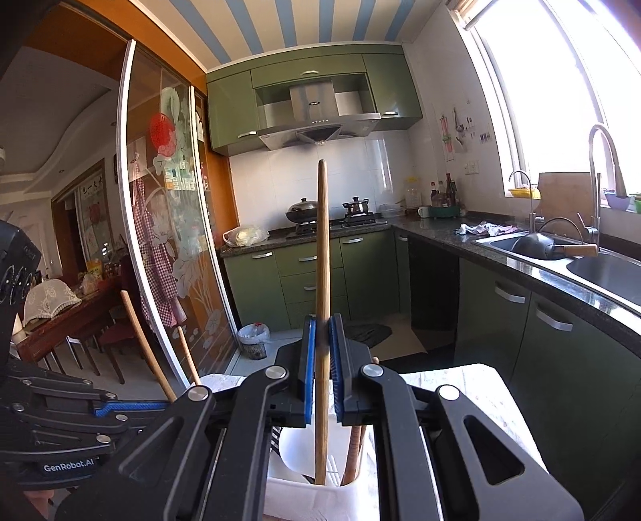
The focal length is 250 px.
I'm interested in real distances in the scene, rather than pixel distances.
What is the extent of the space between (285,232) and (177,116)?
1.260 m

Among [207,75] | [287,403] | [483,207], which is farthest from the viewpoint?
[207,75]

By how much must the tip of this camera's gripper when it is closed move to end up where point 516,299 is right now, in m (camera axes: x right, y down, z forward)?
(0.532, 0.058, 0.371)

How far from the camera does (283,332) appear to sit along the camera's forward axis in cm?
192.1

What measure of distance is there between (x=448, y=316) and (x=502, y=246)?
1.362 feet

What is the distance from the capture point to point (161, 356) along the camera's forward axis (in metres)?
1.810

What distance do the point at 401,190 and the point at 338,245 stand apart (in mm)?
964

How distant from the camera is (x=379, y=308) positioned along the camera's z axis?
1875mm

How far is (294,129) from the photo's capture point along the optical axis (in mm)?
1628

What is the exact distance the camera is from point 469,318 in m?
0.801

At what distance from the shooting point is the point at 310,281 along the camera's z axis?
180.8 cm

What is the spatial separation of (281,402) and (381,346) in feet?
5.578

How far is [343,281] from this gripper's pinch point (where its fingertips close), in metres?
1.690

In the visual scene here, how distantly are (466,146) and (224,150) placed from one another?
1880mm

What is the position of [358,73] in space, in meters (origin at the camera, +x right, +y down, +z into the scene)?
(0.333, -1.566, 1.557)

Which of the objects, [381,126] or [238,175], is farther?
[238,175]

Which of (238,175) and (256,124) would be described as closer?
(256,124)

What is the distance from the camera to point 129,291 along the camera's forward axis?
1.276 metres

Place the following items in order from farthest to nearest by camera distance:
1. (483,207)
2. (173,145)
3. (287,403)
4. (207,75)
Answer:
(207,75) > (483,207) > (173,145) > (287,403)

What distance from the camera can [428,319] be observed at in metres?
1.272

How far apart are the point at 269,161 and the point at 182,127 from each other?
0.939 metres

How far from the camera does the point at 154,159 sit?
1.010m

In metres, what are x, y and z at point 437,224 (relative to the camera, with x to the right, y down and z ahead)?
(0.735, -0.247, 1.380)

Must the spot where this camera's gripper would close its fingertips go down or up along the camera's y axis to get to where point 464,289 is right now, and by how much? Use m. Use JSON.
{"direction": "down", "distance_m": 0.058}

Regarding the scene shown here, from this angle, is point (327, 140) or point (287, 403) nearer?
point (287, 403)

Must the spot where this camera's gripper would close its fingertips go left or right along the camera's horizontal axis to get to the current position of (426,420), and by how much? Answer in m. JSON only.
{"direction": "right", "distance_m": 0.034}

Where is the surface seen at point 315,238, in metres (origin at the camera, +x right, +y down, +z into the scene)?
(-0.021, -0.183, 1.717)
